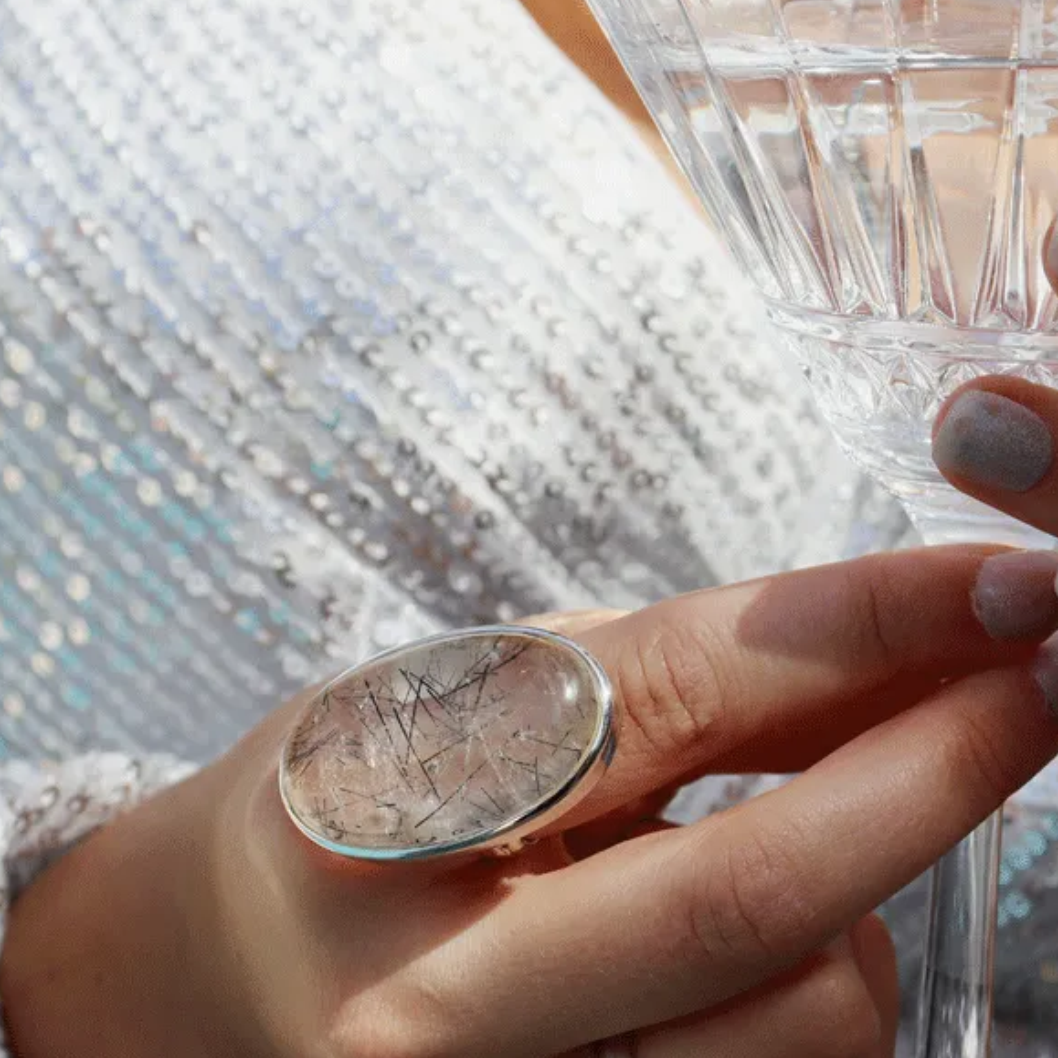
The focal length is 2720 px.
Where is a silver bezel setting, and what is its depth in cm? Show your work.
Location: (516, 821)
Edges: (289, 817), (614, 711)
Apparent span = sqrt((614 - 289)^2 + (817 - 711)^2) = 342 px
Actual span ≈ 3.7 cm
Distance = focal length * actual span / apparent span = 2720 * 3.7 / 342 = 29.4 cm
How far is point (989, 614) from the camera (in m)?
0.308
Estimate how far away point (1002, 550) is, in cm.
31.3
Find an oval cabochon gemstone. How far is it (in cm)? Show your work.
Location: (446, 742)
Edges: (285, 801), (603, 687)
Apparent span = sqrt((603 - 285)^2 + (801 - 687)^2) = 338 px
Actual span ≈ 3.8 cm
Distance = focal length * actual span / apparent span = 2720 * 3.8 / 338 = 30.6 cm
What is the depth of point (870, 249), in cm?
29.4
